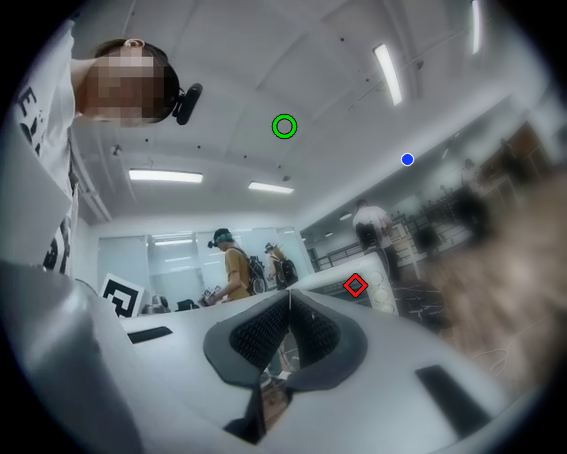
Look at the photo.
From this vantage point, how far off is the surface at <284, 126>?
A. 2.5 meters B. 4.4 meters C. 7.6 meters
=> A.
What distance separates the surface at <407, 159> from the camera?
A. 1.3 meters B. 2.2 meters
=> B.
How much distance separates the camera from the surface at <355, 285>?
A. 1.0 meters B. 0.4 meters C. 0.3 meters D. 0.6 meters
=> D.
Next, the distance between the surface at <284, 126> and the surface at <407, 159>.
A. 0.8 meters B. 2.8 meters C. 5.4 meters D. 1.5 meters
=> B.
